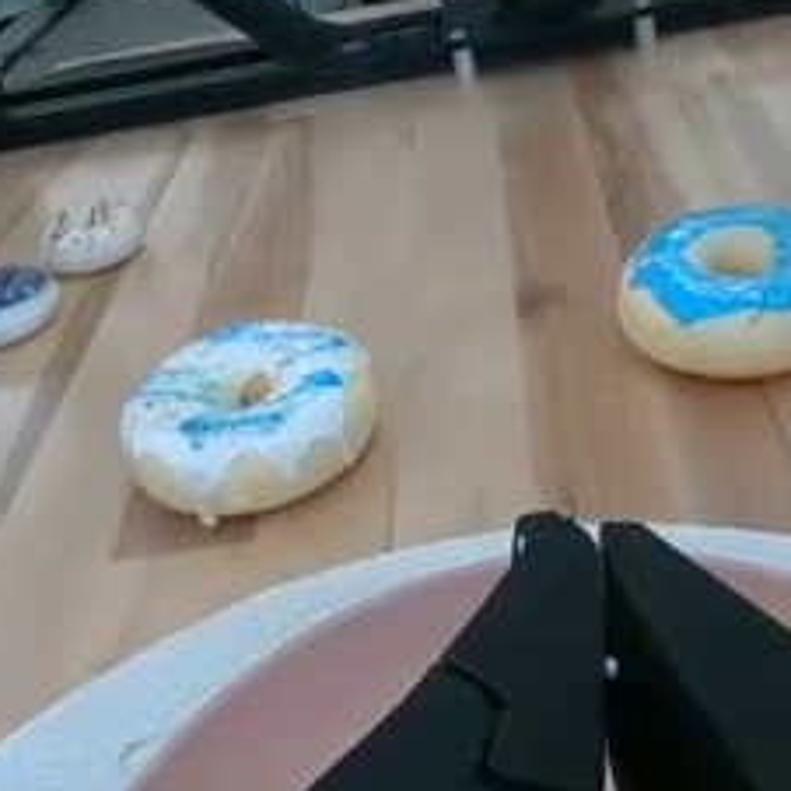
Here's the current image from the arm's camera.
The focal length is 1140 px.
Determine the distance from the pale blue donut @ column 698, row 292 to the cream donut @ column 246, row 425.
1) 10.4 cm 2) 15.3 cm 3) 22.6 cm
2
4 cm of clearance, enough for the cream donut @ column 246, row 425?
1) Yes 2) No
2
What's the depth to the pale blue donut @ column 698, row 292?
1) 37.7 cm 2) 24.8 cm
1
